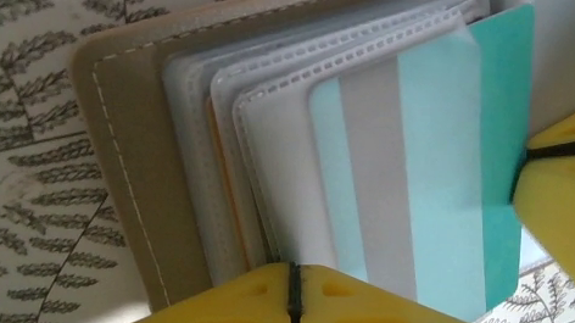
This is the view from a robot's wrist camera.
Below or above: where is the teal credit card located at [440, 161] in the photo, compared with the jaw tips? above
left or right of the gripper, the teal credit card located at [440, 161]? right
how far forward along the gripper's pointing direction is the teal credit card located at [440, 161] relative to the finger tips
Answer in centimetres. 1.5 cm
